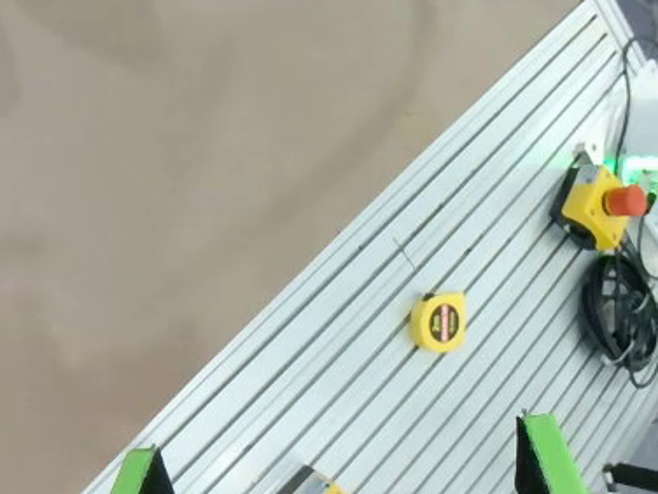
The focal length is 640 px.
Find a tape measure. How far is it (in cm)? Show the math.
Position in the image: (440, 314)
Edge pixels: (437, 295), (437, 351)
Apparent span = 351 - 295 = 56 px
Actual span ~ 5.6 cm
Depth = focal length * actual span / apparent span = 640 * 5.6 / 56 = 64.0 cm
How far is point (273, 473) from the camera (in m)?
0.57
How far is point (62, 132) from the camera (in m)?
0.35
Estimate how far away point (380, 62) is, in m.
0.46
